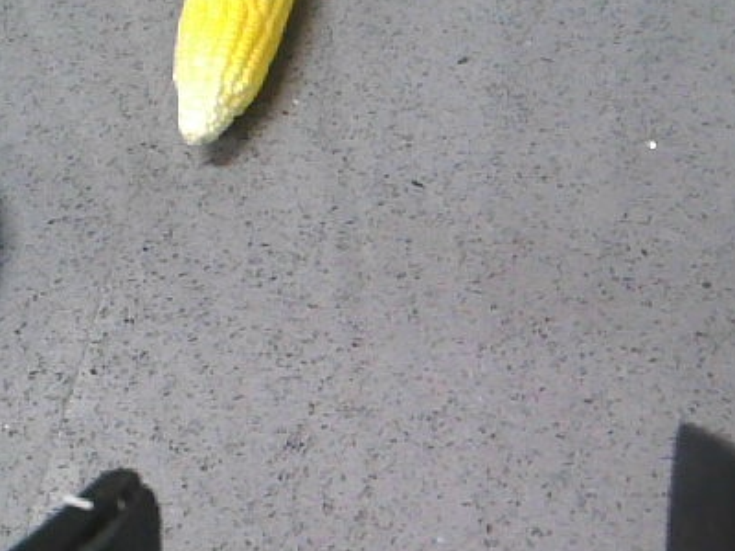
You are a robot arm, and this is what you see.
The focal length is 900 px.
(1) Taking depth into account, what's the distance between pixel x=456, y=333 and pixel x=122, y=340?
Solution: 12.6 centimeters
(2) Which is nearest the camera out of pixel x=388, y=212 and pixel x=392, y=544?
Solution: Pixel x=392, y=544
(3) Please report the distance between the lens and pixel x=456, y=333.
Solution: 33.8 centimeters
(4) What's the z-distance of pixel x=26, y=67 from the camera?
Solution: 46.0 centimeters
(5) camera to pixel x=425, y=324 distance pls
Solution: 34.1 centimeters
